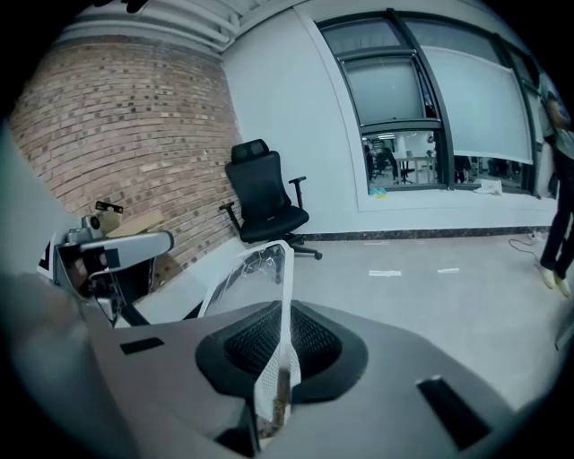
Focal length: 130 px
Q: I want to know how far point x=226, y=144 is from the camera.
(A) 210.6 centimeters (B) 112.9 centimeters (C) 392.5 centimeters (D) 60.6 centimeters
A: B
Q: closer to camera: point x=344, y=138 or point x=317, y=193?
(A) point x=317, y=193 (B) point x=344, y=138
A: B
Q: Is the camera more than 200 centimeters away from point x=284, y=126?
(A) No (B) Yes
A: A
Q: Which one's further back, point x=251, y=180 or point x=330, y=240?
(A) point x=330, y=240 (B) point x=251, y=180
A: A
